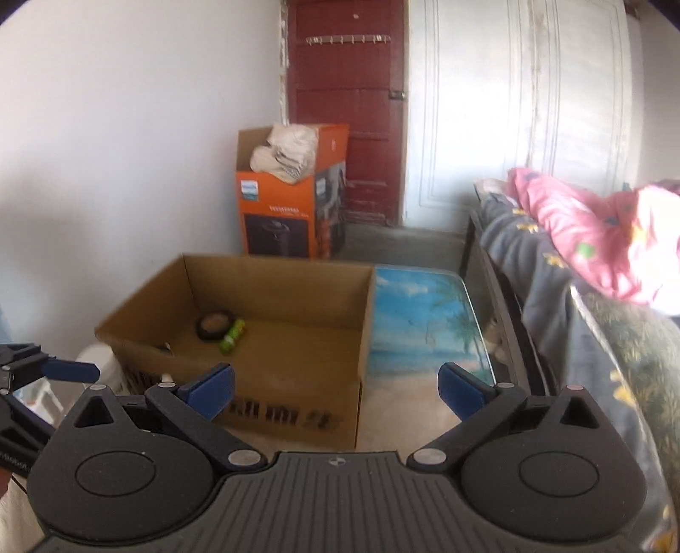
The spot at [98, 92] and the spot at [295, 155]: distance in m? Tell me briefly.
=> The Euclidean distance from the spot at [98, 92] to the spot at [295, 155] measures 0.89 m.
In this picture, how far from the camera is the spot at [98, 92] in m? Tell me briefly.
=> The distance from the camera to the spot at [98, 92] is 0.63 m.
How far is the spot at [204, 337] from me, looking through this camera in m? Tell me briefly.
=> Relative to the camera, the spot at [204, 337] sits at a depth of 0.44 m.
